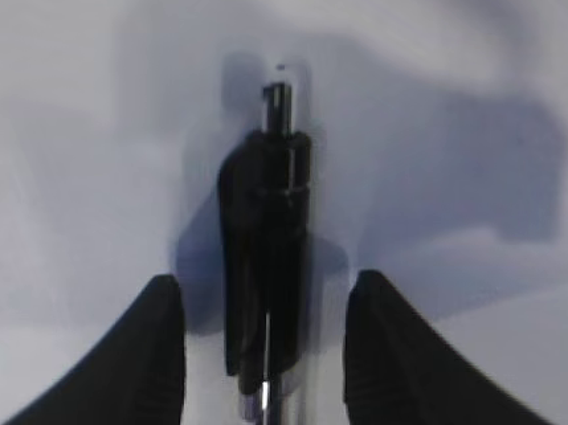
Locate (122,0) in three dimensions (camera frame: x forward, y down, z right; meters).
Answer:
(0.104, -0.035, -0.027)

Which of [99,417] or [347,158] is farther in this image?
[347,158]

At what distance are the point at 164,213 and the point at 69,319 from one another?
30 mm

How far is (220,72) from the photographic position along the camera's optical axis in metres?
0.108

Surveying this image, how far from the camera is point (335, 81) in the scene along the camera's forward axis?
10.8 centimetres

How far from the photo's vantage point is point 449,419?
0.076 m

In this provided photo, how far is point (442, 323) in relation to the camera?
0.127 meters

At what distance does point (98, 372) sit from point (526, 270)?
0.078 metres

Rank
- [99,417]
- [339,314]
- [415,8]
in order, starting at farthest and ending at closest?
[339,314]
[415,8]
[99,417]

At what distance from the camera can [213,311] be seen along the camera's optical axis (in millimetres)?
127

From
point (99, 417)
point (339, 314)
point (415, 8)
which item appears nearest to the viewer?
point (99, 417)

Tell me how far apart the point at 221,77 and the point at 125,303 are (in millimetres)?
49

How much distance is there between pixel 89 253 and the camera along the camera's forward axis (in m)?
0.122

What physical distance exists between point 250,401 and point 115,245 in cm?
3.8

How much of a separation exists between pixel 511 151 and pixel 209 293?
0.198 feet

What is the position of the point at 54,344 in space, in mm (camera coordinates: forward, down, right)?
(131, 26, -45)

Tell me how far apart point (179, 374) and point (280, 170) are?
0.039m

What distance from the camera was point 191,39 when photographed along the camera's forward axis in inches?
4.17

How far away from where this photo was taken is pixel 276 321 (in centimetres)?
11.7

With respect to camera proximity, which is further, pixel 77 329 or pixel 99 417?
pixel 77 329

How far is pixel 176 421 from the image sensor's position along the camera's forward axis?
0.370 ft

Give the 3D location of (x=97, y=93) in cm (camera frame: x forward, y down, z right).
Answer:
(11.0, -2.1, -3.2)
